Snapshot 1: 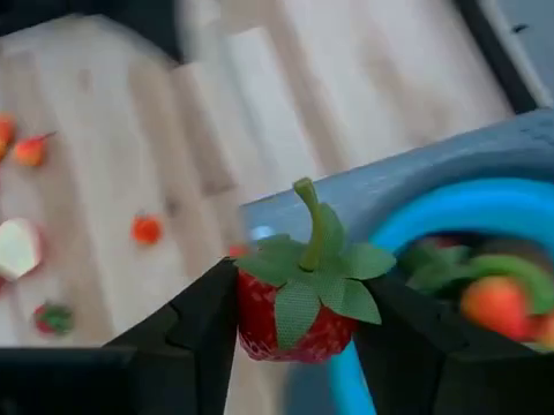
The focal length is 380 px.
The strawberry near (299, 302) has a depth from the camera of 3 in.
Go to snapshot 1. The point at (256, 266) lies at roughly 4 in from the camera.
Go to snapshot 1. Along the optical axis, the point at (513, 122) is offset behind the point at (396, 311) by 8 in.
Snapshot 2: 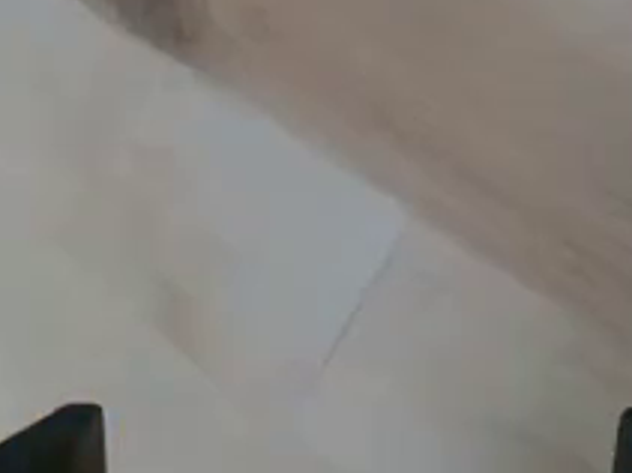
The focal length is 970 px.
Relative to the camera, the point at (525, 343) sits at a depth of 6 in.
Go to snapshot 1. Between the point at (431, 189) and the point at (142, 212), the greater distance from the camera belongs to the point at (142, 212).
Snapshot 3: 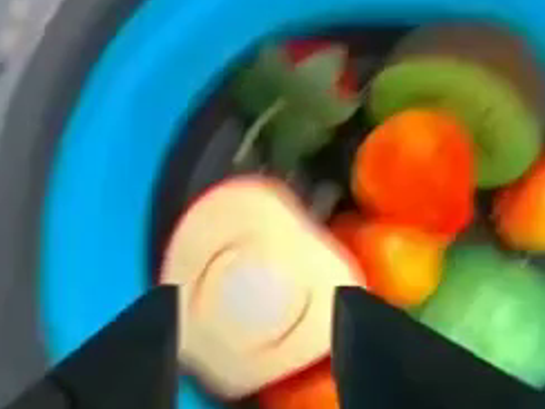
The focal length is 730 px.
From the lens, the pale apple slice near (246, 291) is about 8 in away.
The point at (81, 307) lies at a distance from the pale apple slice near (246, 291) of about 2 in.
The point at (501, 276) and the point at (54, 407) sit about 7 in from each other.
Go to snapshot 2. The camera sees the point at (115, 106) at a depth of 7 in.
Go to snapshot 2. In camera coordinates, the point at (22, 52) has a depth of 7 in.
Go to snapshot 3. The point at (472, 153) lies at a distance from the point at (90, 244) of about 4 in.
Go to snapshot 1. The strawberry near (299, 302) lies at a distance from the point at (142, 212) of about 14 in.
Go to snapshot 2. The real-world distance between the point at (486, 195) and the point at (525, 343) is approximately 1 in.
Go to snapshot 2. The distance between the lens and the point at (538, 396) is 6 in.
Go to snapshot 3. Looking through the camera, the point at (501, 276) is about 9 in away.
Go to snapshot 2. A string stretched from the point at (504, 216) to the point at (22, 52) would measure 4 in.
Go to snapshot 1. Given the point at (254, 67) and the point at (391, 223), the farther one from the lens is the point at (254, 67).
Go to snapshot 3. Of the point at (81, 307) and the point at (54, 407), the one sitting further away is the point at (81, 307).
